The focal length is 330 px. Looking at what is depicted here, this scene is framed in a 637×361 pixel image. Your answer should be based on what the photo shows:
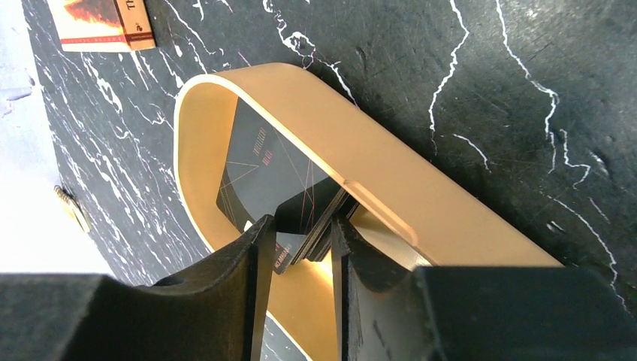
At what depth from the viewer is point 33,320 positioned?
30 mm

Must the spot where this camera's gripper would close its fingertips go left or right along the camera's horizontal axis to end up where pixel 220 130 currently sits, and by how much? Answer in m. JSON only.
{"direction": "left", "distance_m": 0.038}

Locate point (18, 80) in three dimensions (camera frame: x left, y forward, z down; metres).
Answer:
(0.423, 0.453, -0.145)

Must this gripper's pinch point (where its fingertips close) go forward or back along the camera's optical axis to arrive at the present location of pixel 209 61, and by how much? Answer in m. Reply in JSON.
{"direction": "forward", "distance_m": 0.032}

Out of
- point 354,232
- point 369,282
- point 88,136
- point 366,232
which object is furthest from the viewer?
point 88,136

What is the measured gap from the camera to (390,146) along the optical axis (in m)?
0.110

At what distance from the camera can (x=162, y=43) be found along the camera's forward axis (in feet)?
0.672

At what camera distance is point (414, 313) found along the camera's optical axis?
0.039 m

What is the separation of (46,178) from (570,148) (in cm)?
85.4

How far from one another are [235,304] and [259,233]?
0.039 m

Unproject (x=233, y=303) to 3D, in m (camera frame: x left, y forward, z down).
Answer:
(0.020, 0.077, 0.028)

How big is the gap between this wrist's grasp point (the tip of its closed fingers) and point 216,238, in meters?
0.054

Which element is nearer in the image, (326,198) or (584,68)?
(584,68)

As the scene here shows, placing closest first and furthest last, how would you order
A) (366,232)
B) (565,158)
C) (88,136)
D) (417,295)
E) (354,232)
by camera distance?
1. (417,295)
2. (565,158)
3. (354,232)
4. (366,232)
5. (88,136)

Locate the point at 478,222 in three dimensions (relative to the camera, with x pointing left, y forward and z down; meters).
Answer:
(-0.048, 0.097, 0.012)

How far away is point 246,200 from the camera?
0.510ft

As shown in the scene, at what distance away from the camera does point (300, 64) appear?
5.53 inches

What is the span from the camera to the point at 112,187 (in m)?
0.428

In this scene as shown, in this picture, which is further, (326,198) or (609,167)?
(326,198)

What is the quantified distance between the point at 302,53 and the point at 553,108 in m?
0.093

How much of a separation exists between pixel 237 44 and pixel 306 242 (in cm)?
10.3

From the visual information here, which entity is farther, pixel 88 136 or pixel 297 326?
pixel 88 136

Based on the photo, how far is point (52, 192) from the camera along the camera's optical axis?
71.6 centimetres

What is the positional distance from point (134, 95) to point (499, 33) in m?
0.267

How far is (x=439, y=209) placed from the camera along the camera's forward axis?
9.5 cm

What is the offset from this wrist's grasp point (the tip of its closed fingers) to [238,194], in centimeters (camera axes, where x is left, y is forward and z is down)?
(3.1, 1.0, -1.2)

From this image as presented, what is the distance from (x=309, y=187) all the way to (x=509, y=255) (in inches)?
2.73
